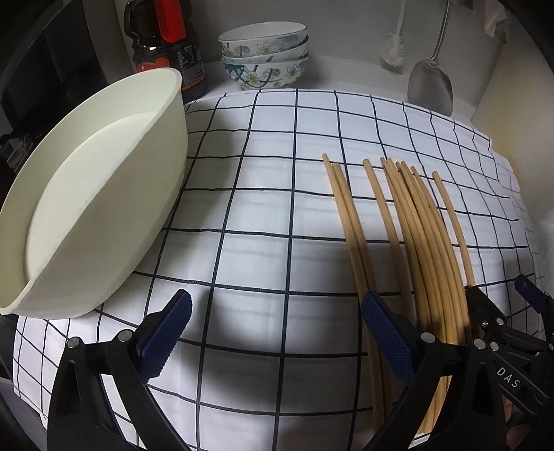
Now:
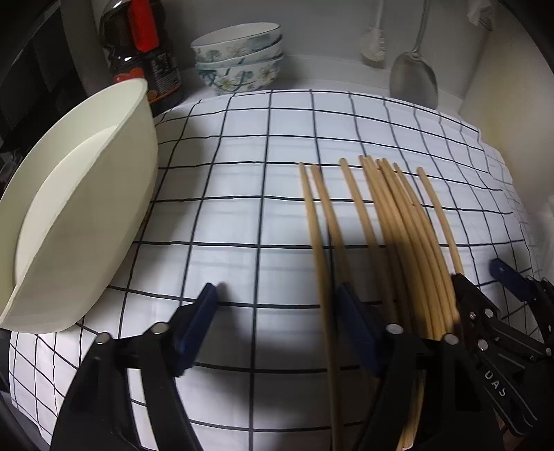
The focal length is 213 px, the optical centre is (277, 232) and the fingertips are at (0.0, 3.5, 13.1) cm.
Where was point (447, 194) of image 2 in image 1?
[459, 198]
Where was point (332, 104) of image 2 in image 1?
[355, 106]
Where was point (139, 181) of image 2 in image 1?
[174, 168]
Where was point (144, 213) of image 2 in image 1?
[174, 201]
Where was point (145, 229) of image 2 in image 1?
[174, 216]
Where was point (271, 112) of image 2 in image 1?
[298, 110]
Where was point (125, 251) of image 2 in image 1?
[153, 238]
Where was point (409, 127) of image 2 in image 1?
[425, 133]
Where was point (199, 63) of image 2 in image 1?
[225, 57]
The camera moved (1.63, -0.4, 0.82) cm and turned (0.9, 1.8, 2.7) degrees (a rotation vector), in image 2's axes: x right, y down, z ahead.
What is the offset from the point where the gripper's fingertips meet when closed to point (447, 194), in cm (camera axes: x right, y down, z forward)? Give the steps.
Match in image 1: (459, 198)
Lens distortion: too large to triangulate
Depth by eye ≈ 16.3 cm
Right of the camera ≈ 17.4 cm
Down from the camera ≈ -3.8 cm
From the fingertips = (right, down, depth) − fingertips = (17.4, -3.8, 16.3) − (0.0, 3.5, 13.1) = (17.4, -7.3, 3.2) cm
Would closing now pinch that exact spot? no
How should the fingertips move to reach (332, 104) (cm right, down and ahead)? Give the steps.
Match in image 1: (355, 106)
Lens distortion: too large to triangulate
Depth by eye ≈ 20.5 cm
Right of the camera ≈ 6.3 cm
Down from the camera ≈ -14.5 cm
From the fingertips = (right, down, depth) − fingertips = (6.3, -14.5, 20.5) − (0.0, 3.5, 13.1) = (6.3, -18.0, 7.4) cm
Would closing now pinch that exact spot? no
